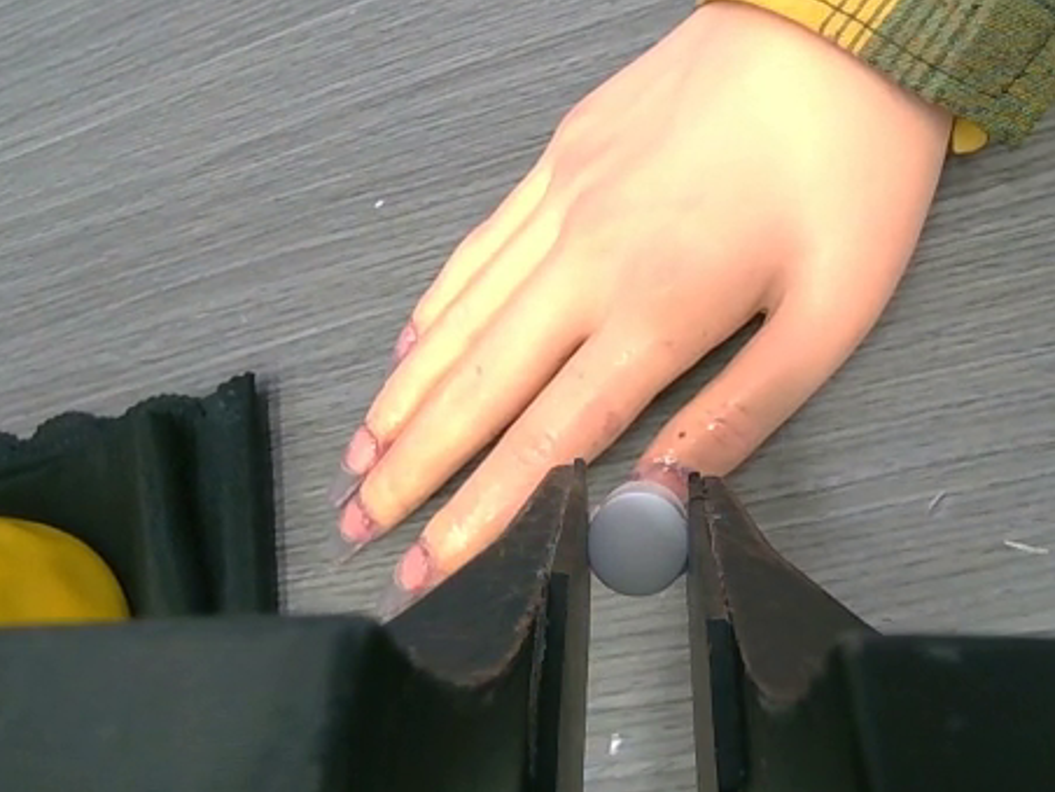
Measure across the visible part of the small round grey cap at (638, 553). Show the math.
True span ≈ 1.6 cm
Edge pixels: (638, 482), (638, 594)
Span in the image = 594 − 482 = 112 px
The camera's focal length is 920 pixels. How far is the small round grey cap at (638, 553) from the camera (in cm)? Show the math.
Depth = focal length × true span / span in the image = 920 × 1.6 / 112 = 13.1 cm
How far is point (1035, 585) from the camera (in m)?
0.179
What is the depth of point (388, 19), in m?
0.260
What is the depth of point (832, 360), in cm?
18.5
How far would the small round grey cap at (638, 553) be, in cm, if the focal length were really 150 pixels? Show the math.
Depth = focal length × true span / span in the image = 150 × 1.6 / 112 = 2.1 cm
